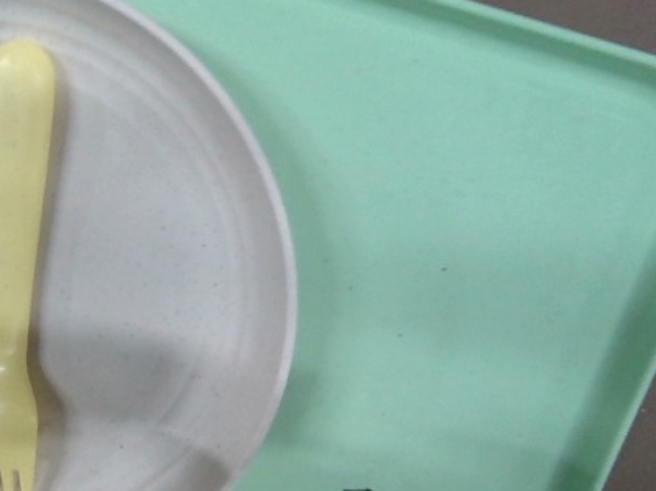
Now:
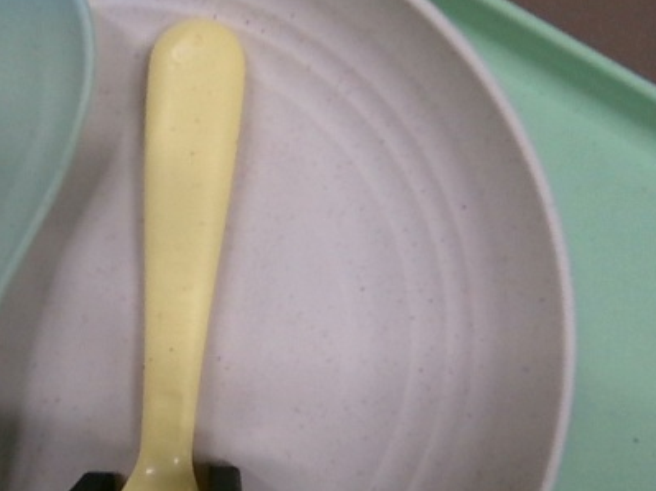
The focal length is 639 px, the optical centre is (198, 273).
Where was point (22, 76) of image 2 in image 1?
out of view
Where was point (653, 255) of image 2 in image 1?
[430, 114]
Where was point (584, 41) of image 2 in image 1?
out of view
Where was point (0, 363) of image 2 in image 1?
out of view
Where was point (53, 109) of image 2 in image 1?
out of view
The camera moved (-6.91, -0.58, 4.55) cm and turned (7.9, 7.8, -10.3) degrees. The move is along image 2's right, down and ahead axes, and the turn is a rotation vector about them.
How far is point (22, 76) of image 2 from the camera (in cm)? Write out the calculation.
Same point in image 1: out of view, so can't triangulate
Depth by eye ~ 13.5 cm
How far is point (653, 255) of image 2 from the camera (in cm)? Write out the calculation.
Same point in image 1: (430, 114)
Lens distortion: too large to triangulate
Depth by eye ~ 16.4 cm
